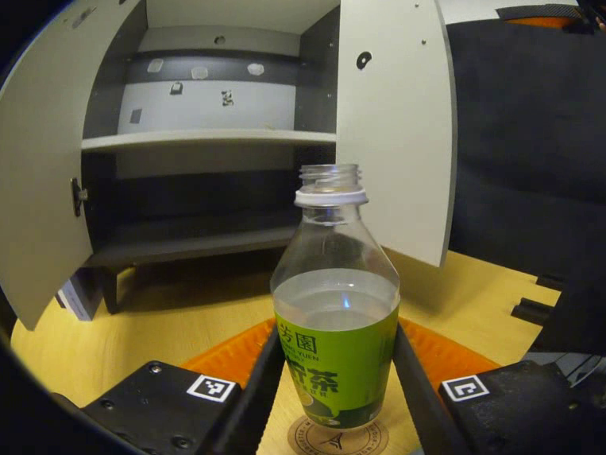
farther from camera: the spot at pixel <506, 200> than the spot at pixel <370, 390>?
Yes.
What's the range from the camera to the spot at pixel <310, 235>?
Approximately 10.9 cm.
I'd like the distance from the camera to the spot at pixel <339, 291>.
Approximately 10.1 cm.
